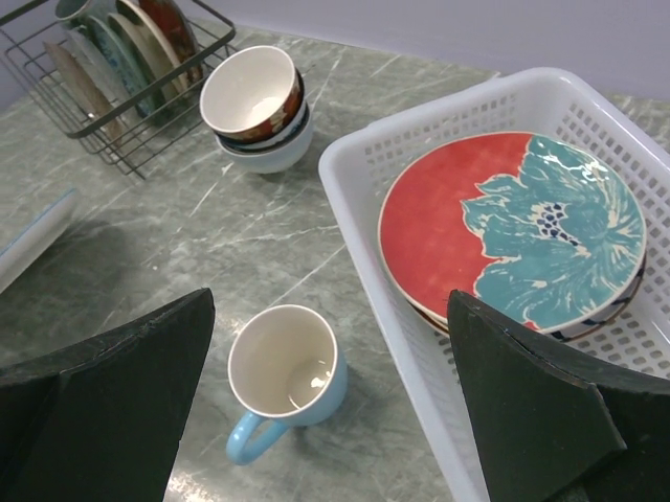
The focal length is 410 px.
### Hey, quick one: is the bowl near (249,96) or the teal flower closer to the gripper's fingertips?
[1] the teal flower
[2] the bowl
[1]

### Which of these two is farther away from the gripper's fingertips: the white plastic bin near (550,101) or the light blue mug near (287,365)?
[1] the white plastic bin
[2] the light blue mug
[1]

